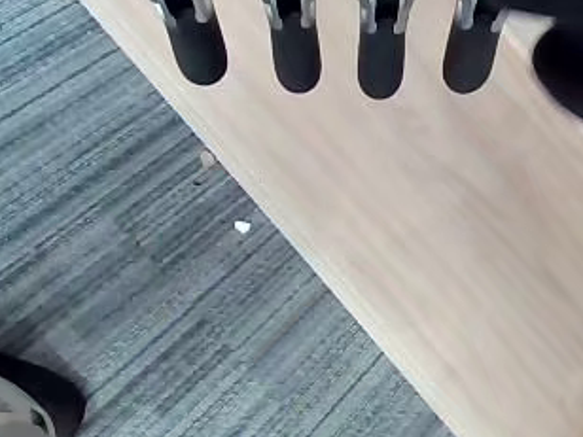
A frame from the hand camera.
[request] I'd like the distance from the camera to the point at (332, 142).
[reply] It's about 59cm away.
[request] Checking: how far is the point at (29, 369) from the point at (332, 142)?
[reply] They're about 35cm apart.
[request] Estimate the distance from the camera to the point at (209, 258).
[reply] The point at (209, 258) sits about 61cm away.
[request] What's the distance to the point at (29, 369) from the camera position?
[reply] Close to 56cm.
[request] Which one is farther, camera-wise: the point at (566, 86) or the point at (74, 341)?
[reply] The point at (74, 341) is farther.
[request] How far is the point at (74, 341) located from the point at (97, 57)?
[reply] It comes to 28cm.
